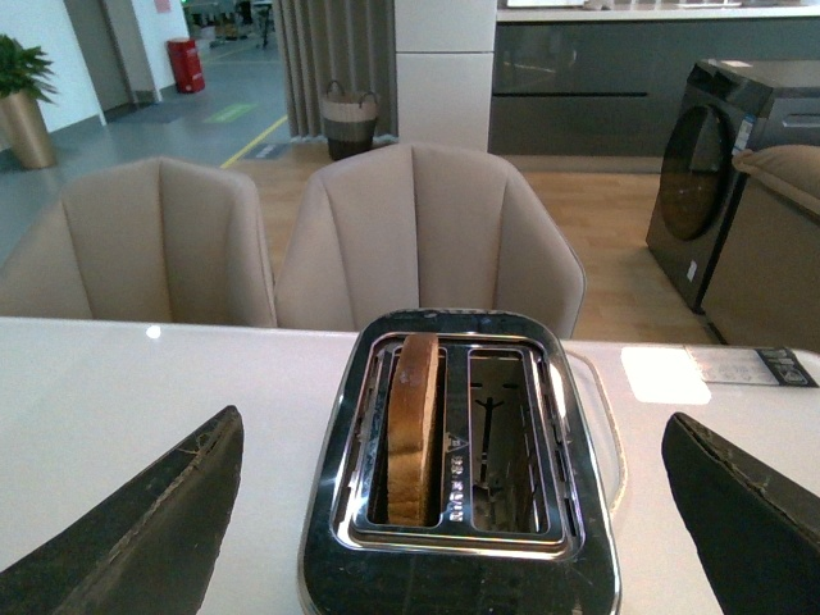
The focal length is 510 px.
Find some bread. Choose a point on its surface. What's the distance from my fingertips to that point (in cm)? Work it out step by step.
Where the fingertips would meet: at (450, 427), depth ≈ 10.0 cm
Bread: at (413, 424), depth ≈ 26.1 cm
Ahead = object depth − fingertip depth = 26.1 − 10.0 = 16.1 cm
Right of the fingertips ≈ -0.6 cm
Down from the fingertips ≈ 3.5 cm
Straight-line distance = √(ahead² + right² + down²) = √(16.1² + (-0.6)² + 3.5²) = 16.5 cm
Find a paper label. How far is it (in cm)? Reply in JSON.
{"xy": [756, 367], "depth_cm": 63.6}
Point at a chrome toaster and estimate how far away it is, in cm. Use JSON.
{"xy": [460, 463], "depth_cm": 27.6}
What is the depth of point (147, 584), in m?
0.07
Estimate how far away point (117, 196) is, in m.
0.84
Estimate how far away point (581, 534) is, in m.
0.24
